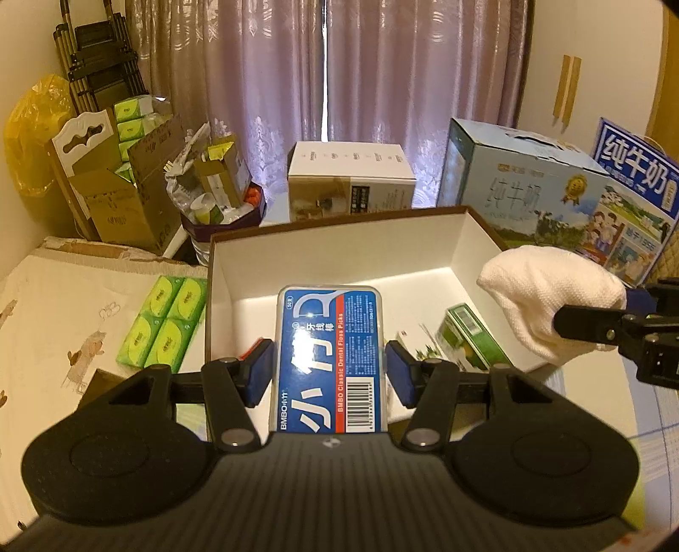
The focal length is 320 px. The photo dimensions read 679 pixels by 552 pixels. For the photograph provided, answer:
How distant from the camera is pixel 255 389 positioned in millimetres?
109

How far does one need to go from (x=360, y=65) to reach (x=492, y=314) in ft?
3.92

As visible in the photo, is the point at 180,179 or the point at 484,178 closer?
the point at 484,178

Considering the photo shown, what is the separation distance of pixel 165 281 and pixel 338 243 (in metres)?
0.52

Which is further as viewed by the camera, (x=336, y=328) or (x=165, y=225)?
(x=165, y=225)

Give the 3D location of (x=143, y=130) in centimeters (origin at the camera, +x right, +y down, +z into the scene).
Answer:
(-72.0, -53.4, 97.2)

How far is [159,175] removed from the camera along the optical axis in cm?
93.2

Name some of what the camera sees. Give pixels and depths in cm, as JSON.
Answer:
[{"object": "open white-lined box", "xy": [340, 251], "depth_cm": 40.6}, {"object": "open cardboard box", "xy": [123, 191], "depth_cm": 81.0}, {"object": "glove", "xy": [548, 297], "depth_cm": 14.6}, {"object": "green tissue pack", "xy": [164, 327], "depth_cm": 60.3}, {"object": "green carton", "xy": [471, 340], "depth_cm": 31.7}, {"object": "white carton", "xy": [352, 183], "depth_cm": 42.6}]

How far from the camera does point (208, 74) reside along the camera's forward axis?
1.21m

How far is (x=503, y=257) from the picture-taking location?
17.4cm

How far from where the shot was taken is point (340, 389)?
13.4cm

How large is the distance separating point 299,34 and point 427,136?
72.8 cm

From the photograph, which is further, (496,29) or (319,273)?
(496,29)

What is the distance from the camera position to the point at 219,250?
0.36 meters

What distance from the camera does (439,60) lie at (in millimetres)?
1040

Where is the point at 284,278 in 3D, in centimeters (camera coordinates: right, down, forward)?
(-6.2, 1.1, 41.6)

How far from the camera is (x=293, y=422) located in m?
0.13

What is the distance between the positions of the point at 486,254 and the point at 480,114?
3.484 ft
